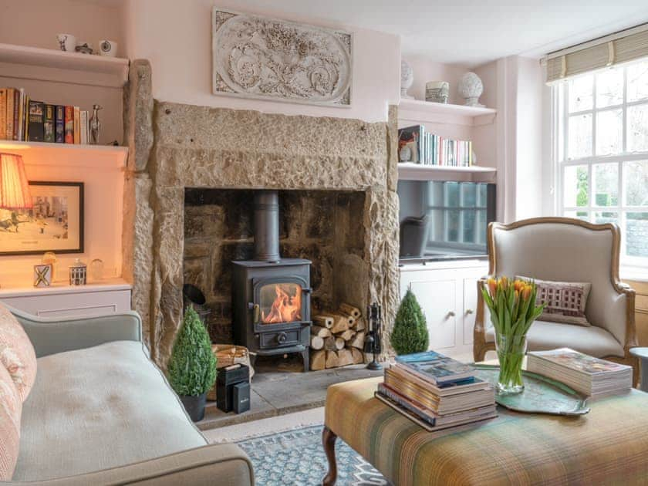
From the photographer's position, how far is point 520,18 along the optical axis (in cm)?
352

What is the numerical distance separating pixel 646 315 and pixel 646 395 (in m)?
1.87

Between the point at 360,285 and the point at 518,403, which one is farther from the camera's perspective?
the point at 360,285

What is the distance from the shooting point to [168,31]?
120 inches

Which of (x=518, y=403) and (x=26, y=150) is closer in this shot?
(x=518, y=403)

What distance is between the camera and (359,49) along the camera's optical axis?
143 inches

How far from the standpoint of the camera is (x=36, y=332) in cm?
215

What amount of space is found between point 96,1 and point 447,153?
2.68 meters

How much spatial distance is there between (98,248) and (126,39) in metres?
1.28

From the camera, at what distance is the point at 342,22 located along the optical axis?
3.54m

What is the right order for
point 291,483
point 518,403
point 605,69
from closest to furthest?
point 518,403, point 291,483, point 605,69

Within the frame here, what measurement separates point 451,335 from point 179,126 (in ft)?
8.26

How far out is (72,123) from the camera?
297 cm

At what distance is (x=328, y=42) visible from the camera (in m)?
3.50

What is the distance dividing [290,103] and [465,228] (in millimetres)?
1728

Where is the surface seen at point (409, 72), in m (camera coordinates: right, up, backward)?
(0.66, 1.33, -4.09)

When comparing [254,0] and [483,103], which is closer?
[254,0]

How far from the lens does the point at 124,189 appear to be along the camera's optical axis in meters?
3.23

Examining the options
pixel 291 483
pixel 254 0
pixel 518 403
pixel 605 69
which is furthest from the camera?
pixel 605 69

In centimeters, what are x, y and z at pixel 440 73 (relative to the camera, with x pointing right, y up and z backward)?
(99, 144, -448)

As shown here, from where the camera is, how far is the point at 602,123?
4004 mm

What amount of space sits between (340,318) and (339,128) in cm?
132

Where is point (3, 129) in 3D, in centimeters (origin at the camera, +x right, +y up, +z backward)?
(-169, 60, -276)
